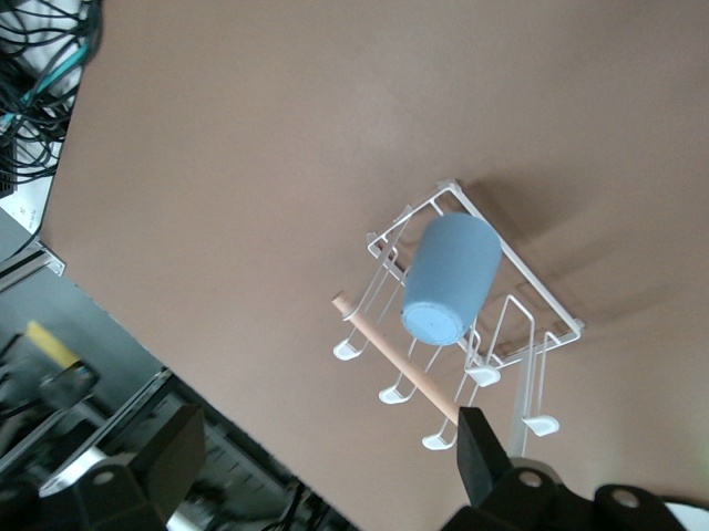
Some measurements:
I'm trying to figure out if point column 622, row 116 or point column 343, row 175 is closer to the camera. Which? point column 622, row 116
Relative to the camera, is point column 151, row 99 nearer than the cup? Answer yes or no. No
Where in the image do you see the pale wooden rod, and how far from the camera (in centimetres)? column 399, row 363, 36cm
